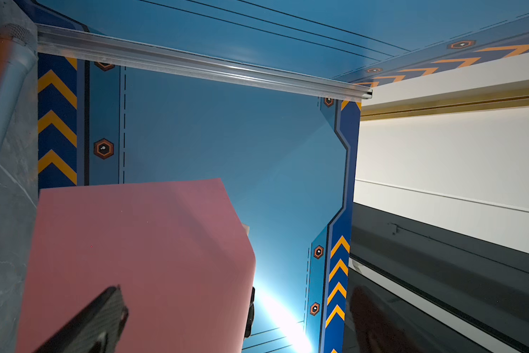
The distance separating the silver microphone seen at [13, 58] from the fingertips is 40.5 cm.
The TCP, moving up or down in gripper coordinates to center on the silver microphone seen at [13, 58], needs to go 6.3 cm up.
